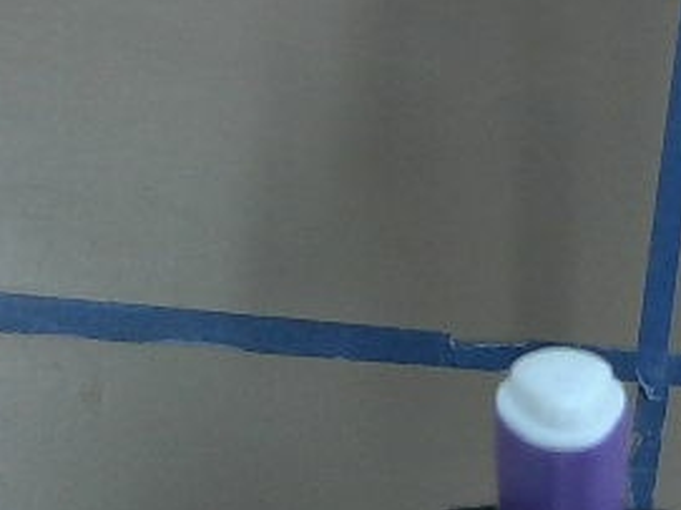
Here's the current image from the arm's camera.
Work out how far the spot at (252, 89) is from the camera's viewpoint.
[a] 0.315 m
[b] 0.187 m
[a]

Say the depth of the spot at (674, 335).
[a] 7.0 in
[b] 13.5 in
[b]

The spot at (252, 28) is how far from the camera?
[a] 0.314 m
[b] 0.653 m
[a]

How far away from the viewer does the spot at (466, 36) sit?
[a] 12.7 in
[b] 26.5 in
[a]

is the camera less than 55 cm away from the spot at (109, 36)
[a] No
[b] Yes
[b]

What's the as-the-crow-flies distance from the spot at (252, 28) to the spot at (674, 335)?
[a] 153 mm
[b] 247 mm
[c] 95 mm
[a]

